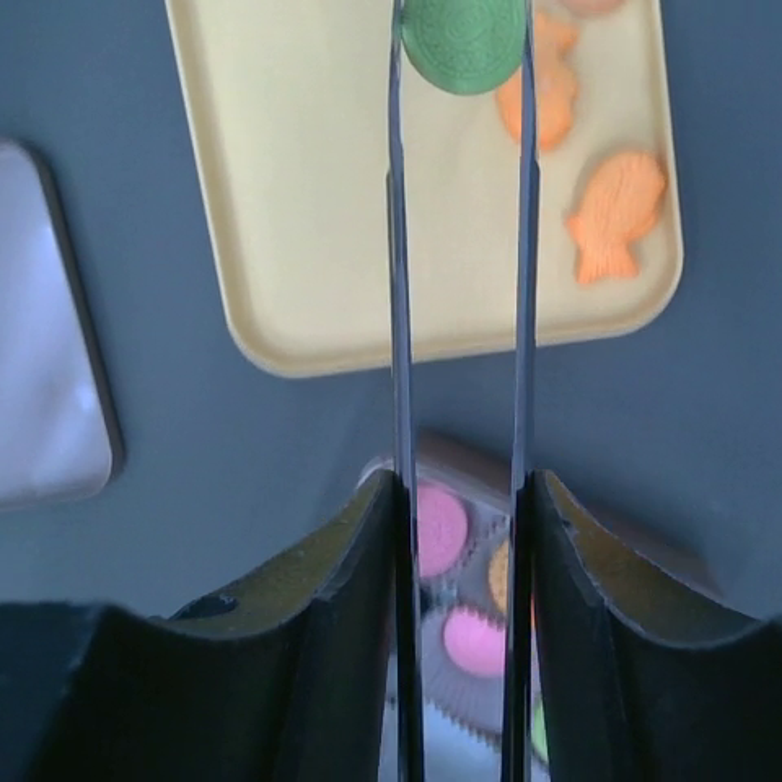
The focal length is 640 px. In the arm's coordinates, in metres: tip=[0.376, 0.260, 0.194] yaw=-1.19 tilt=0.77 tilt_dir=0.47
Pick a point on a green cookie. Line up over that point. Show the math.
Green cookie: pixel (461, 44)
Where the gripper would land: (500, 401)
Offset right in the picture: about -0.006 m
Offset up in the picture: about 0.113 m
Picture right, in the arm's axes = (cos(yaw), sin(yaw)) = (cos(-1.19), sin(-1.19)) = (0.372, -0.928)
Picture up, in the arm's axes = (-sin(yaw), cos(yaw)) = (0.928, 0.372)
Move = offset right * picture right + offset up * picture up = -0.006 * (0.372, -0.928) + 0.113 * (0.928, 0.372) = (0.103, 0.048) m
Target = tip + move = (0.376, 0.260) + (0.103, 0.048) = (0.479, 0.308) m
Length of the move = sqrt(0.103^2 + 0.048^2) = 0.114 m
Lined up before the move (within 0.02 m)? 0.114 >= 0.02, so no
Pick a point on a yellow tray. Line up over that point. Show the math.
Yellow tray: pixel (284, 77)
Where the gripper would land: (500, 401)
Offset right in the picture: about -0.106 m
Offset up in the picture: about 0.155 m
Picture right, in the arm's axes = (cos(yaw), sin(yaw)) = (cos(-1.19), sin(-1.19)) = (0.372, -0.928)
Picture up, in the arm's axes = (-sin(yaw), cos(yaw)) = (0.928, 0.372)
Move = offset right * picture right + offset up * picture up = -0.106 * (0.372, -0.928) + 0.155 * (0.928, 0.372) = (0.104, 0.156) m
Target = tip + move = (0.376, 0.260) + (0.104, 0.156) = (0.480, 0.416) m
Length of the move = sqrt(0.104^2 + 0.156^2) = 0.187 m
Lined up before the move (within 0.02 m)? 0.187 >= 0.02, so no
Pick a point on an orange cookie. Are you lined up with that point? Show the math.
Orange cookie: pixel (618, 212)
Where the gripper would land: (500, 401)
Offset right in the picture: about 0.053 m
Offset up in the picture: about 0.089 m
Picture right, in the arm's axes = (cos(yaw), sin(yaw)) = (cos(-1.19), sin(-1.19)) = (0.372, -0.928)
Picture up, in the arm's axes = (-sin(yaw), cos(yaw)) = (0.928, 0.372)
Move = offset right * picture right + offset up * picture up = 0.053 * (0.372, -0.928) + 0.089 * (0.928, 0.372) = (0.102, -0.016) m
Target = tip + move = (0.376, 0.260) + (0.102, -0.016) = (0.478, 0.244) m
Length of the move = sqrt(0.102^2 + (-0.016)^2) = 0.103 m
Lined up (within 0.02 m)? 0.103 >= 0.02, so no
